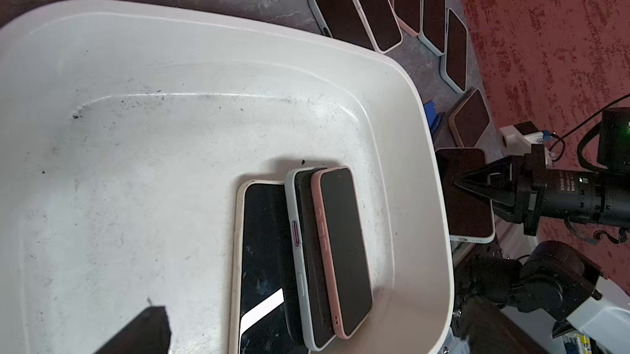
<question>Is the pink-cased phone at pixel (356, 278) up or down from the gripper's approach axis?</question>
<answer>down</answer>
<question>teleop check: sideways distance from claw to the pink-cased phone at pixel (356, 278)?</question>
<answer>right by 0.039 m</answer>
